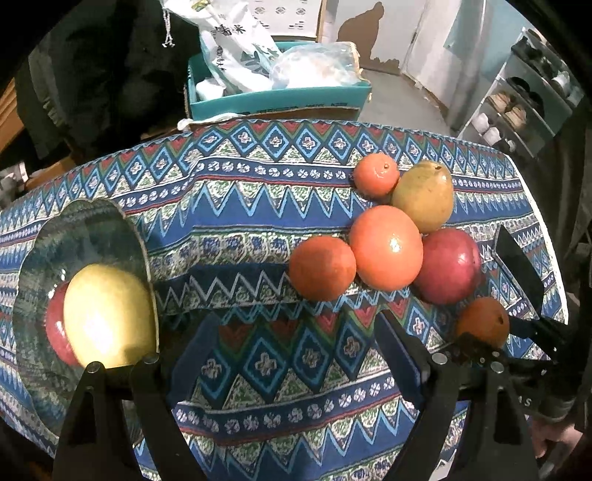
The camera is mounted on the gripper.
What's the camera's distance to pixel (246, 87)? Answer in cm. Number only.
33.6
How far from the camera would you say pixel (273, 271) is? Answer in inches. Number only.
6.6
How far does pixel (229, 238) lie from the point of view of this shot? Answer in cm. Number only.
16.8
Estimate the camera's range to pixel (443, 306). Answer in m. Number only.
0.191
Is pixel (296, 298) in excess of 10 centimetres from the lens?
Yes
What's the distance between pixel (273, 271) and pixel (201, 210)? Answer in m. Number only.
0.075
